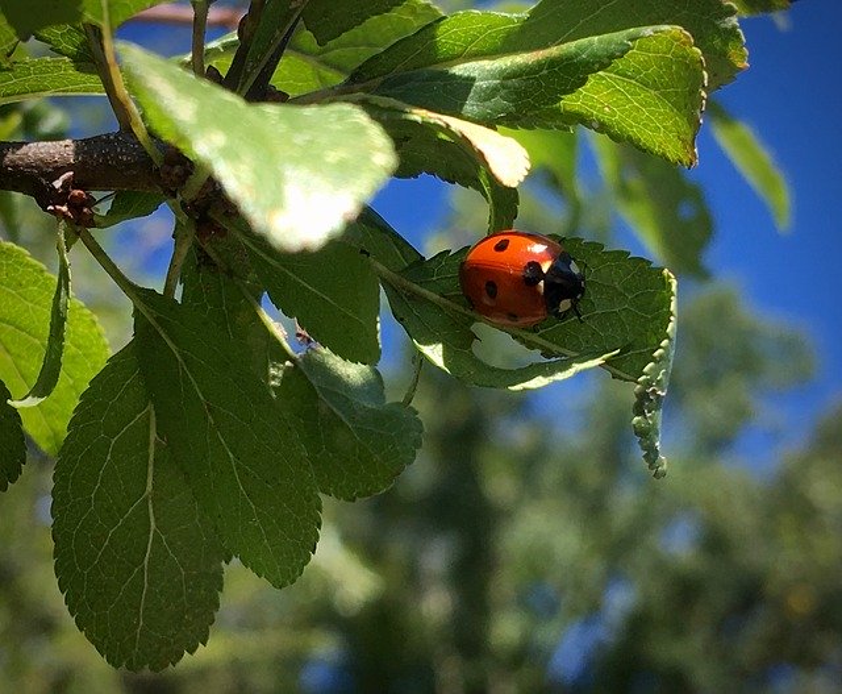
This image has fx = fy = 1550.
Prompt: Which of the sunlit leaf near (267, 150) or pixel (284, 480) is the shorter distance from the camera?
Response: the sunlit leaf near (267, 150)

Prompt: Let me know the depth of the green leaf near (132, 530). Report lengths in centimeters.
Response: around 10.5 cm

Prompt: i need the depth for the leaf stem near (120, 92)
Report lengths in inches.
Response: around 3.6 in

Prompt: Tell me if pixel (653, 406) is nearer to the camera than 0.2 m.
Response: yes

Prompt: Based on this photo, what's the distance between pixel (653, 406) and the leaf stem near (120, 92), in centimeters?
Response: around 3.7 cm

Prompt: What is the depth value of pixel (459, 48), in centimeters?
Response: around 10.0 cm

